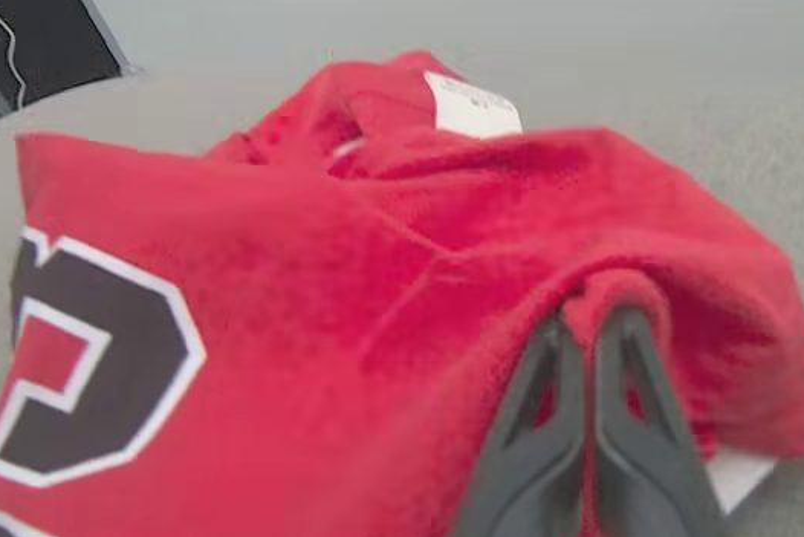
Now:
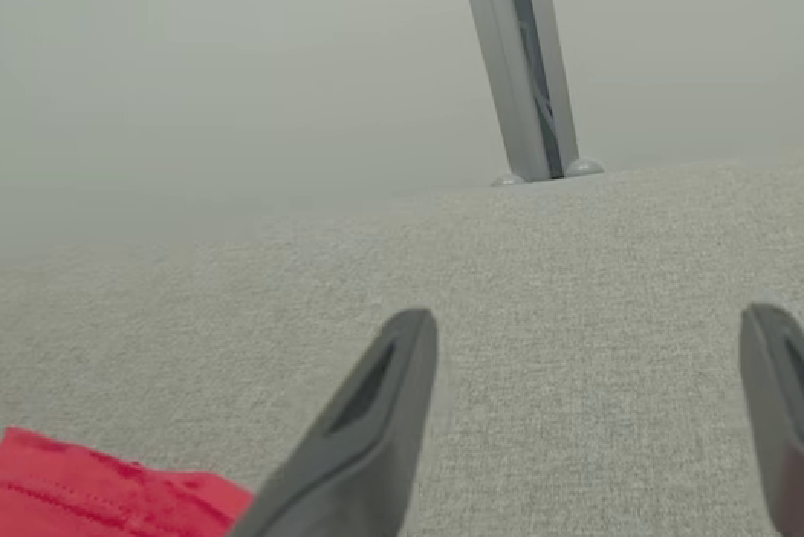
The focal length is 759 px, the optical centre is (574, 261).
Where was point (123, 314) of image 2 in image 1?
hidden
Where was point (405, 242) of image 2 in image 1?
out of view
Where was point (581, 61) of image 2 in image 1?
out of view
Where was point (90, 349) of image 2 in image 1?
hidden
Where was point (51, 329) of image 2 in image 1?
hidden
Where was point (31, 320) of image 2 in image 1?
hidden
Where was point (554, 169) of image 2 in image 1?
out of view
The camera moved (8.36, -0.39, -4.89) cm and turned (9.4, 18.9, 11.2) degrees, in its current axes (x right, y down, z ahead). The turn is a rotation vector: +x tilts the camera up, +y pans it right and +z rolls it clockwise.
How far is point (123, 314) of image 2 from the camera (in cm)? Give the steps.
Match in image 1: hidden, so can't triangulate
Depth by eye ≈ 34.5 cm
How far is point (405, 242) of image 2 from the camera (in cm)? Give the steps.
Match in image 1: out of view, so can't triangulate
Depth by eye ≈ 36.7 cm
